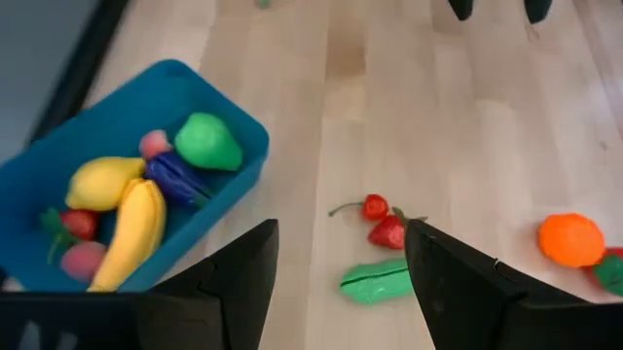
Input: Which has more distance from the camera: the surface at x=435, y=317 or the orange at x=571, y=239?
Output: orange at x=571, y=239
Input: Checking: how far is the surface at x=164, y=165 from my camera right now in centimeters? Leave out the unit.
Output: 26.2
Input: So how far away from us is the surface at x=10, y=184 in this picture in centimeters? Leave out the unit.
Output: 23.1
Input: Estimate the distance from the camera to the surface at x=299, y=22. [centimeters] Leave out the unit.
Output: 39.1
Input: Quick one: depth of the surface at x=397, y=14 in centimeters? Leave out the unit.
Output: 42.1
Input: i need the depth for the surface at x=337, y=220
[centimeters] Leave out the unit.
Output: 29.8
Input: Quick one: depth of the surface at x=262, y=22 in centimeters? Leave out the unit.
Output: 38.3
